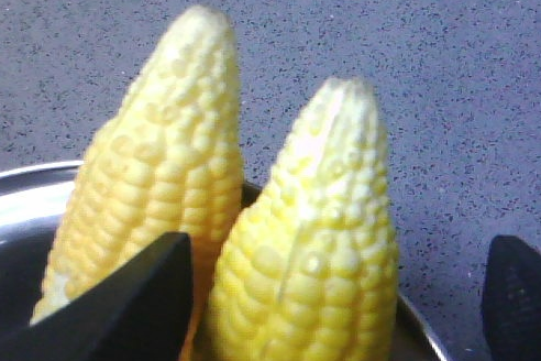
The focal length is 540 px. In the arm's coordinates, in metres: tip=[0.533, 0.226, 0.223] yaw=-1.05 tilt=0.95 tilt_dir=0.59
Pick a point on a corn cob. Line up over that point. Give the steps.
Corn cob: at (293, 339)
Going straight down, the gripper lands at: (343, 271)
Error right in the picture ≈ -0.009 m
Error up in the picture ≈ -0.016 m
Picture right, in the arm's axes = (cos(yaw), sin(yaw)) = (cos(-1.05), sin(-1.05)) = (0.498, -0.867)
Picture up, in the arm's axes = (-sin(yaw), cos(yaw)) = (0.867, 0.498)
Move = error right × picture right + error up × picture up = -0.009 × (0.498, -0.867) + (-0.016) × (0.867, 0.498) = (-0.018, 0.000) m
Target = tip + move = (0.533, 0.226) + (-0.018, 0.000) = (0.515, 0.226) m
Distance to move = √((-0.018)² + 0.000²) = 0.018 m
Lined up before the move (within 0.02 m)? 0.018 < 0.02, so yes
